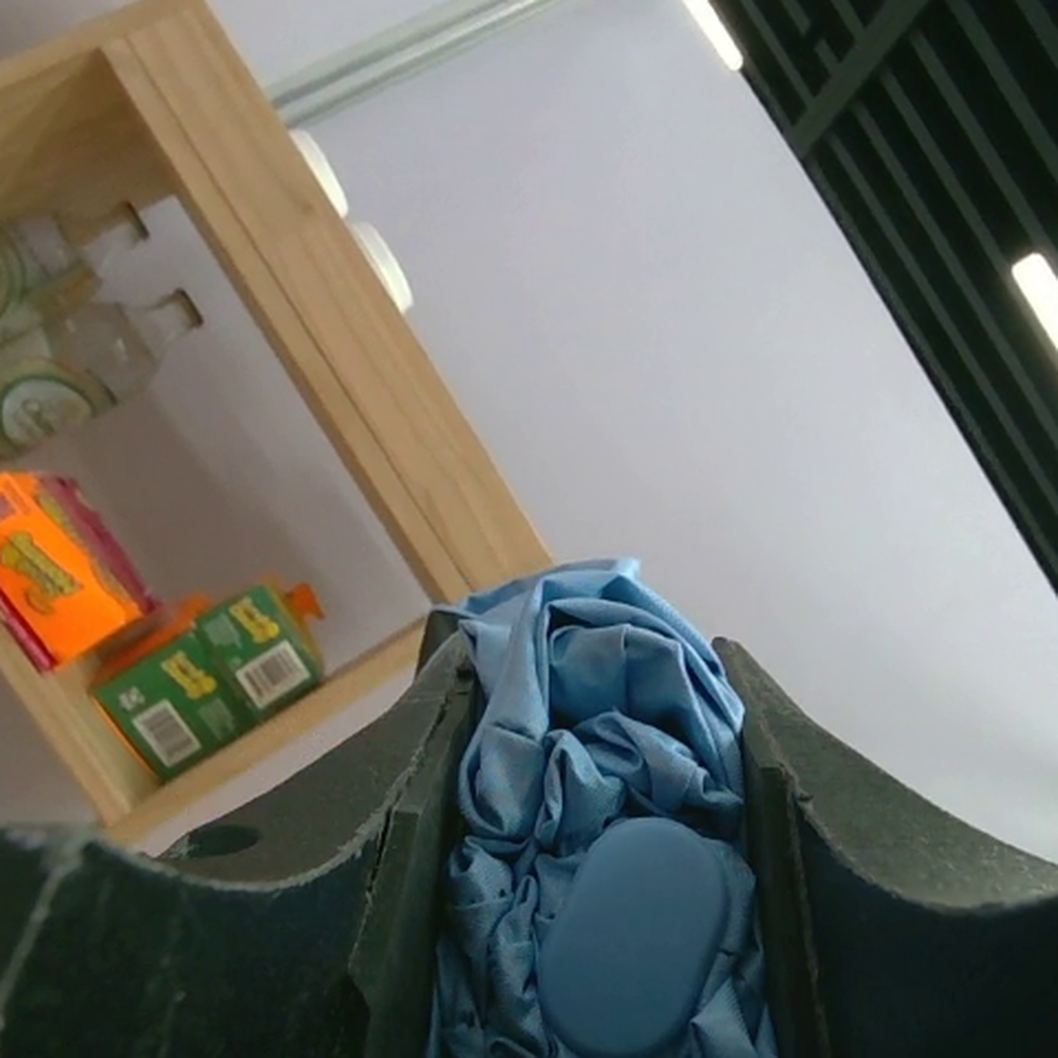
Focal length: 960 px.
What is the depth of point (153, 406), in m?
0.762
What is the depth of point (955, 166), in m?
2.251
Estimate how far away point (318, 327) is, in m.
0.537
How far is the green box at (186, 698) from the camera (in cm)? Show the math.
Real span ≈ 6.4 cm
Opposite edges: (128, 737), (222, 675)
Apparent span = sqrt((222 - 128)^2 + (737 - 675)^2) = 113 px
Depth = focal length * real span / apparent span = 960 * 6.4 / 113 = 54.4 cm
